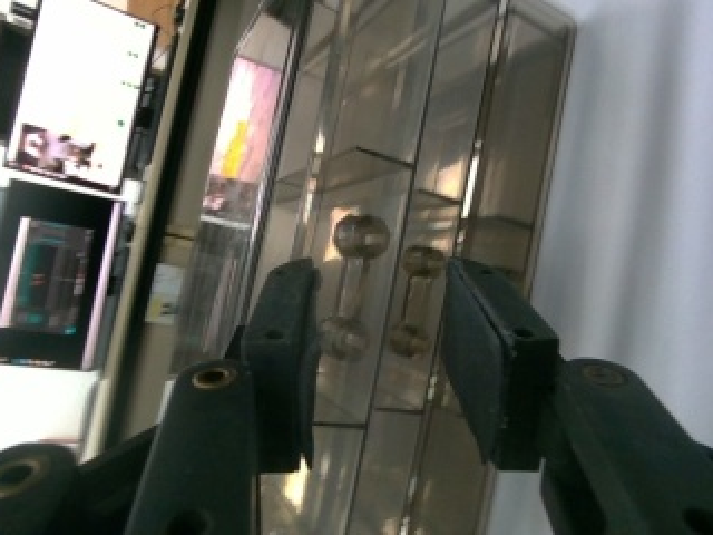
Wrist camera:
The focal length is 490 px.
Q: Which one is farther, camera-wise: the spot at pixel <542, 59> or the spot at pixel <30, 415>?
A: The more distant is the spot at pixel <30, 415>.
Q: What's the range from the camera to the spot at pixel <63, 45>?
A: The camera is 1.25 m from the spot at pixel <63, 45>.
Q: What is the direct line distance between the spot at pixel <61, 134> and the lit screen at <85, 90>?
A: Looks like 0.14 m.
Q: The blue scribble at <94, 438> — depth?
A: I don't see the blue scribble anywhere in the frame.
